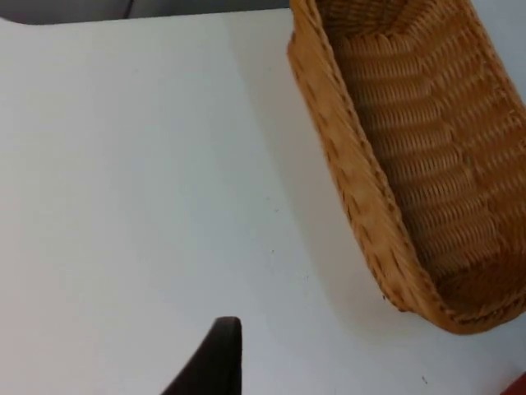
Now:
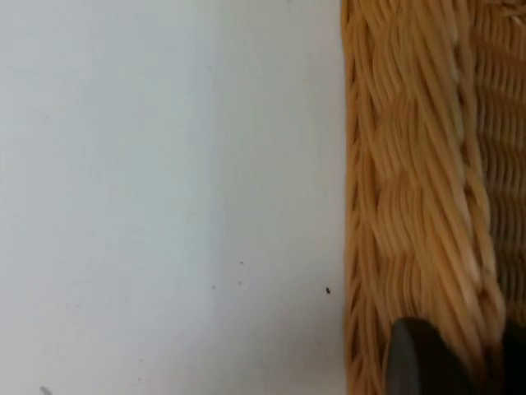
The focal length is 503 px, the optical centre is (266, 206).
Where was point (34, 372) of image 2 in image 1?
[266, 198]
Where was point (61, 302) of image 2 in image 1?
[273, 178]
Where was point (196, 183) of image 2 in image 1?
[317, 146]
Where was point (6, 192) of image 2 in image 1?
[255, 140]
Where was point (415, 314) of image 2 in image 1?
moved
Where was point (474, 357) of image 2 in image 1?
on the gripper
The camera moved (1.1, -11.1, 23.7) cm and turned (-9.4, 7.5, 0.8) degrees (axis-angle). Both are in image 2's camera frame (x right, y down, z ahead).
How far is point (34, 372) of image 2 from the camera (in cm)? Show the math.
Match in image 1: (266, 198)
Lens distortion: small
Without the rotation = (266, 198) rotated by (9.4, -7.5, -0.8) degrees = (198, 114)
Parallax in y = 114 - 372 = -258 px
Pixels from centre = 114 - 206 = -92 px
Depth = (focal length * move down - pixels from centre * move ahead) / parallax = (503 * (-11.1) - (-92) * 23.7) / (-258) = (-5583.3 - (-2180.4)) / (-258) = -3402.9 / (-258) = 13.2 cm
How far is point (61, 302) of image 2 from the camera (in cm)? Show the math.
Match in image 1: (273, 178)
Lens distortion: small
Without the rotation = (273, 178) rotated by (9.4, -7.5, -0.8) degrees = (205, 93)
Parallax in y = 93 - 302 = -209 px
Pixels from centre = 93 - 206 = -113 px
Depth = (focal length * move down - pixels from centre * move ahead) / parallax = (503 * (-11.1) - (-113) * 23.7) / (-209) = (-5583.3 - (-2678.1)) / (-209) = -2905.2 / (-209) = 13.9 cm
